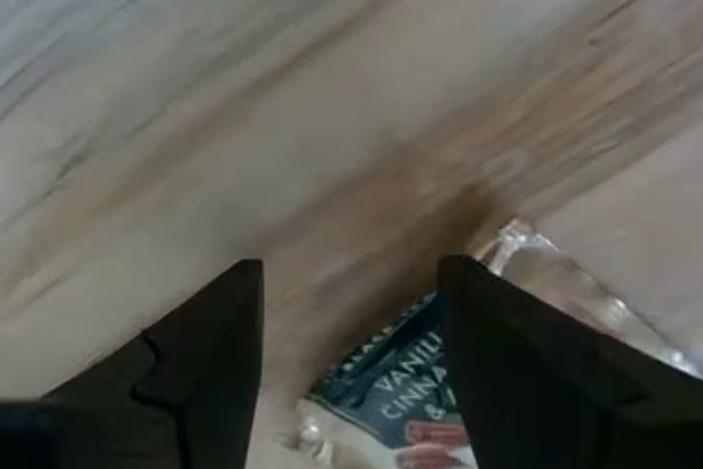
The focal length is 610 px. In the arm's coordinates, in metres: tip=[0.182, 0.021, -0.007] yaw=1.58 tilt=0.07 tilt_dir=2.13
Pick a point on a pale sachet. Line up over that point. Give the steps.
Pale sachet: pixel (418, 400)
Going straight down, the gripper lands at: (351, 272)
Offset right in the picture ≈ 0.014 m
Offset up in the picture ≈ -0.029 m
Picture right, in the arm's axes = (cos(yaw), sin(yaw)) = (cos(1.58), sin(1.58)) = (-0.009, 1.000)
Picture up, in the arm's axes = (-sin(yaw), cos(yaw)) = (-1.000, -0.009)
Move = offset right × picture right + offset up × picture up = 0.014 × (-0.009, 1.000) + (-0.029) × (-1.000, -0.009) = (0.029, 0.014) m
Goal = tip + move = (0.182, 0.021) + (0.029, 0.014) = (0.211, 0.035) m
Length of the move = √(0.029² + 0.014²) = 0.032 m
Lined up to begin with (within 0.02 m)? 0.032 ≥ 0.02, so no
